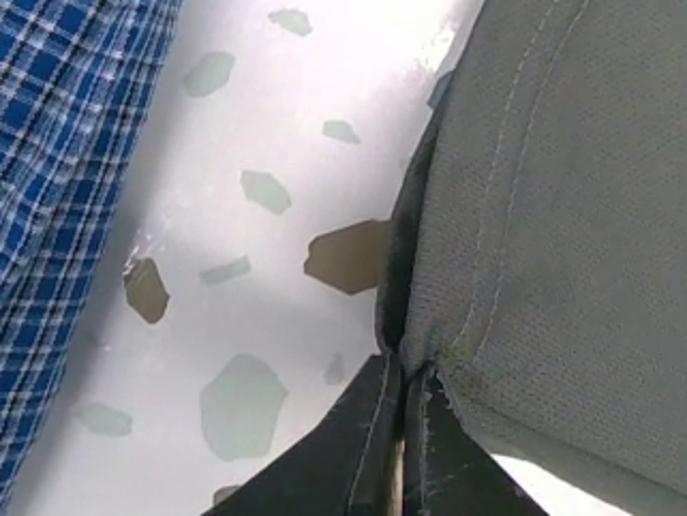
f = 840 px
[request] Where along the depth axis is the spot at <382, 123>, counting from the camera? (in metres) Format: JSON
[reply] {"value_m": 0.175}
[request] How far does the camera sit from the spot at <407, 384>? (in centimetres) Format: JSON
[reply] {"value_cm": 13.1}
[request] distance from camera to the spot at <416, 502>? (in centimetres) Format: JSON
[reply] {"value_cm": 8.5}
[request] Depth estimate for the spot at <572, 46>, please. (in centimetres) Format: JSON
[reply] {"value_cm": 17.3}
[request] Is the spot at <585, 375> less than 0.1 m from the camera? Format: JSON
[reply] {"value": false}
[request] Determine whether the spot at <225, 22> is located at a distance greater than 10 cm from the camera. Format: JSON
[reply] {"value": true}
